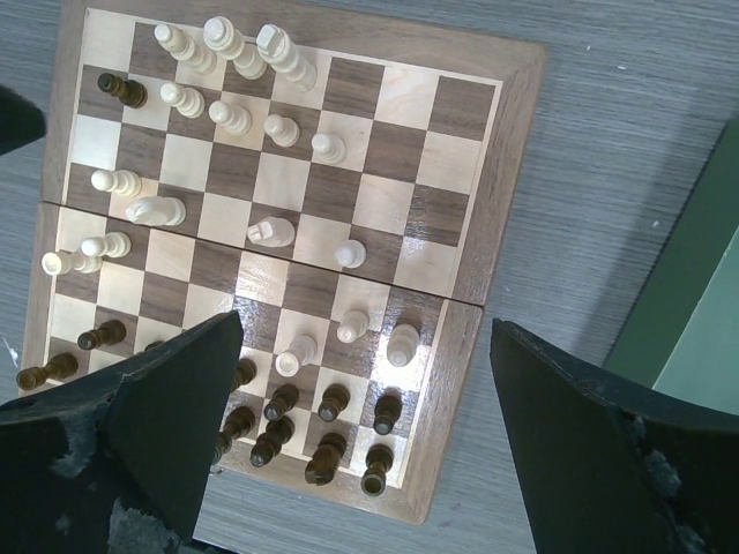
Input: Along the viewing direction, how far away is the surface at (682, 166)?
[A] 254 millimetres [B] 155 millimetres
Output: A
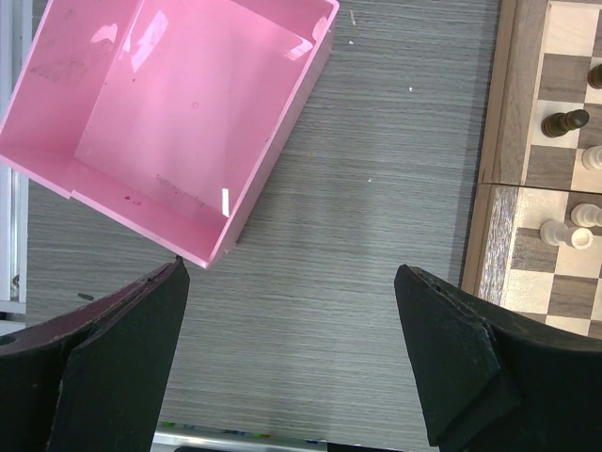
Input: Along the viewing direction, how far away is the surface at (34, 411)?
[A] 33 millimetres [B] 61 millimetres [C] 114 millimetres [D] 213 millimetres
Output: B
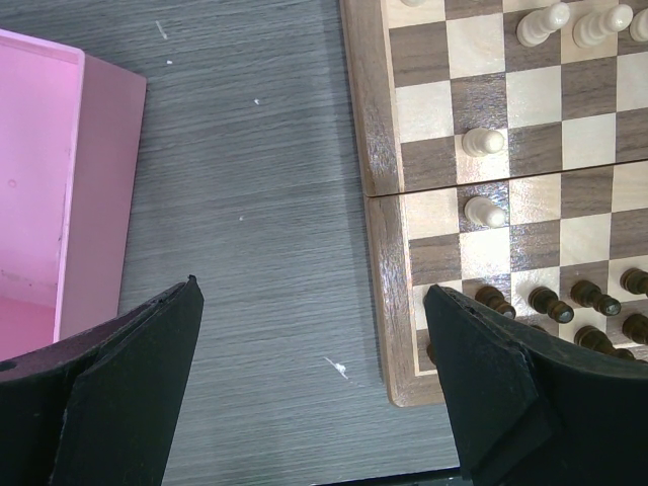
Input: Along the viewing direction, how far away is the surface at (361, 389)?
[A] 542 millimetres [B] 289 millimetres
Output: B
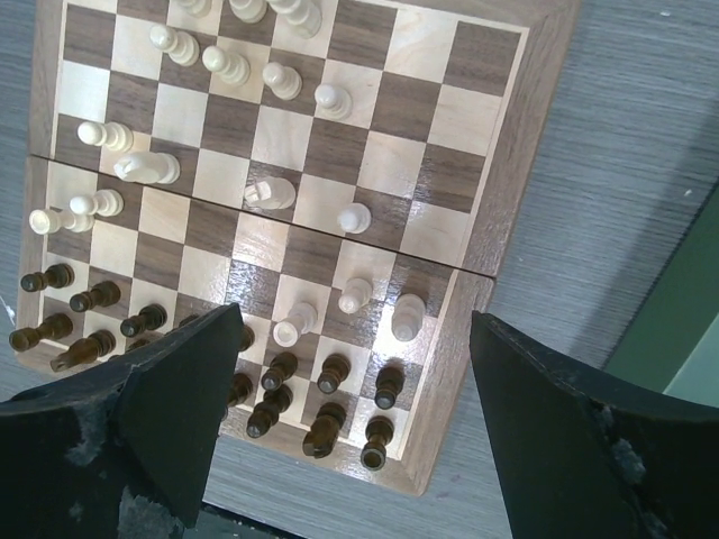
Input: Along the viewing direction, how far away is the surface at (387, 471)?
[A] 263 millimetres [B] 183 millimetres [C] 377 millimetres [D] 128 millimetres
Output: A
